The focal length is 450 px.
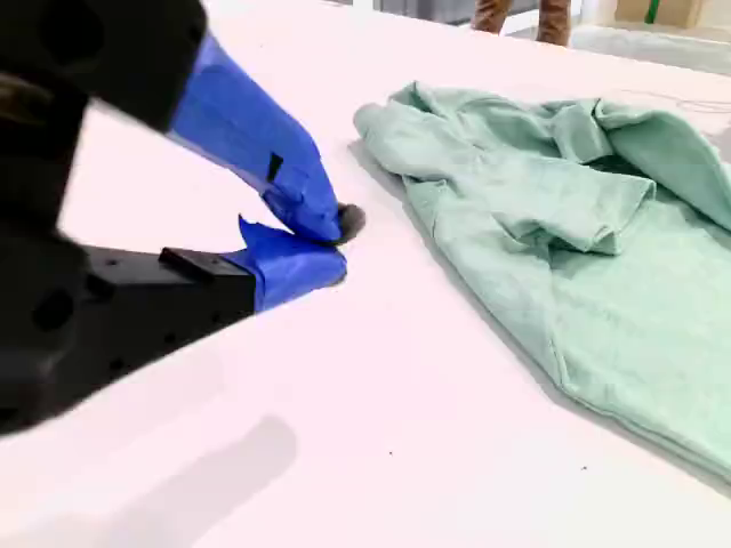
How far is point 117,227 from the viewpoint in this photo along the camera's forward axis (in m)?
0.207

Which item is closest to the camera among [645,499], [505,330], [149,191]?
[645,499]

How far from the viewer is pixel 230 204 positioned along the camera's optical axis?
221mm

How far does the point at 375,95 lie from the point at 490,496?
312mm

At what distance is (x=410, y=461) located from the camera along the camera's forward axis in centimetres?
11.6

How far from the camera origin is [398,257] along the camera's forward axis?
0.605 ft

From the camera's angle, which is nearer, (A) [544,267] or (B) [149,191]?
(A) [544,267]

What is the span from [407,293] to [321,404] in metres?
0.055

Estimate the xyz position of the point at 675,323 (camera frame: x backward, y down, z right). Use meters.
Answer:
(-0.146, 0.014, 0.100)

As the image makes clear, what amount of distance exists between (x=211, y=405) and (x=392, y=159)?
0.150m

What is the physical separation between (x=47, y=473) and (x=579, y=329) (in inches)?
6.21

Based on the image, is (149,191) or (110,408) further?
(149,191)

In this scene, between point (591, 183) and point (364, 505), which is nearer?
point (364, 505)

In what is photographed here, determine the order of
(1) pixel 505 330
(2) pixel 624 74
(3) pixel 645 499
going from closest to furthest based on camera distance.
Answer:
1. (3) pixel 645 499
2. (1) pixel 505 330
3. (2) pixel 624 74

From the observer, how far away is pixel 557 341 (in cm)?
13.7

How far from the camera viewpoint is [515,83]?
36.7 centimetres

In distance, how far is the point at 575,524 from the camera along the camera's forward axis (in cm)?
10.3

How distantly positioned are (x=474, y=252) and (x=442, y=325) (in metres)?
0.036

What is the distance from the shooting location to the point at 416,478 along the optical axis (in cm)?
11.2

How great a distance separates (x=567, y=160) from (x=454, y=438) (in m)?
0.152

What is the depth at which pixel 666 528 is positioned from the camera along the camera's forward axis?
0.334ft

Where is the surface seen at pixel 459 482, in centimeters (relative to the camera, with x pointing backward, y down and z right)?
(-11.1, 5.0, 2.2)

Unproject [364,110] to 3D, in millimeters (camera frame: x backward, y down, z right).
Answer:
(-264, -100, -2)
